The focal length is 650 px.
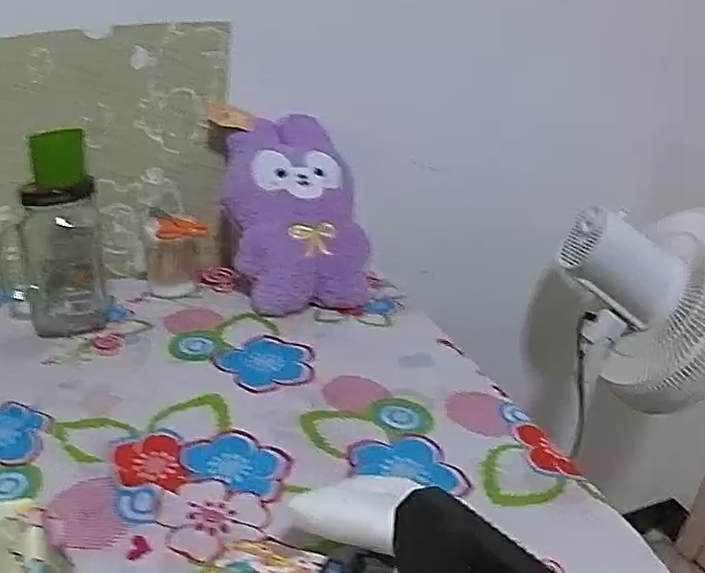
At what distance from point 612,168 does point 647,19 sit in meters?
0.24

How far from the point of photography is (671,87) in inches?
35.57

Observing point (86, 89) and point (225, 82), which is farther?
point (225, 82)

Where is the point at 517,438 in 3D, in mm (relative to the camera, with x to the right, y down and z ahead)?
(124, 109, 457)

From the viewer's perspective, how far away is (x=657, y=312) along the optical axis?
2.516 ft

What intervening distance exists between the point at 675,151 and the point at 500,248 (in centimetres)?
37.4

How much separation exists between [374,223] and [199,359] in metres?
0.34

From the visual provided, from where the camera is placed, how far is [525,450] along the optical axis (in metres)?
0.45

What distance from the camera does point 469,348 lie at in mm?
932

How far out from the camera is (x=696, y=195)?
100.5cm

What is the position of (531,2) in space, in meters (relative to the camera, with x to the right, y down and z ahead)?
(0.241, -0.379, 0.771)

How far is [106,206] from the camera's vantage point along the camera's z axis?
674 mm

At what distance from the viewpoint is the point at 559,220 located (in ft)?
2.99

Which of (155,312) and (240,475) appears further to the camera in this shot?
(155,312)

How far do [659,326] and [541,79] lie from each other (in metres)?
0.35

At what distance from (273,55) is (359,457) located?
1.526 ft

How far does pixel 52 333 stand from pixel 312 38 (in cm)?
42.4

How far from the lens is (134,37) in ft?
2.04

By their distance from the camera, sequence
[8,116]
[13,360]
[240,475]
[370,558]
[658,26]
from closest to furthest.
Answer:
1. [370,558]
2. [240,475]
3. [13,360]
4. [8,116]
5. [658,26]

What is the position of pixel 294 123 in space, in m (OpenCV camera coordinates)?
(-0.060, -0.181, 0.696)

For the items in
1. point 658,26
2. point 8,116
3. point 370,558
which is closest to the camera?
point 370,558

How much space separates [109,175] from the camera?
66.3 centimetres
